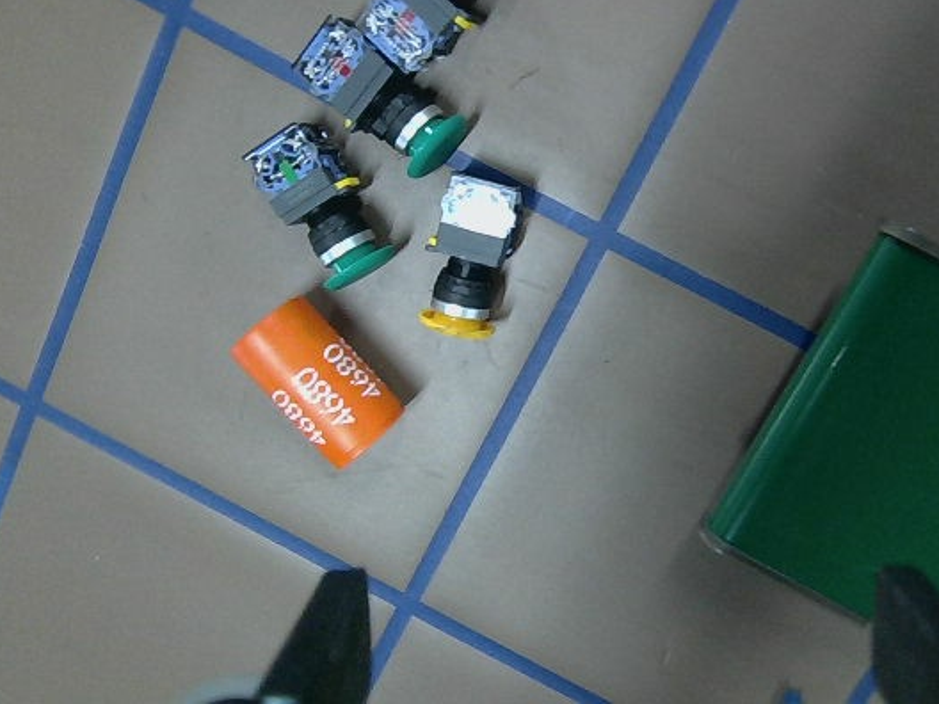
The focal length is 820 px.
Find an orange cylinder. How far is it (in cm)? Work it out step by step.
Position in the image: (313, 376)
Edges: (262, 321), (374, 442)
Apparent size = √((374 − 262)² + (442 − 321)²) = 165 px
Physical size ≈ 8.0 cm
Distance = focal length × physical size ÷ apparent size = 820 × 8.0 ÷ 165 = 39.8 cm
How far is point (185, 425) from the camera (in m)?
0.456
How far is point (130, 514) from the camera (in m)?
0.471
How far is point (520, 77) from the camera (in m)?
0.401
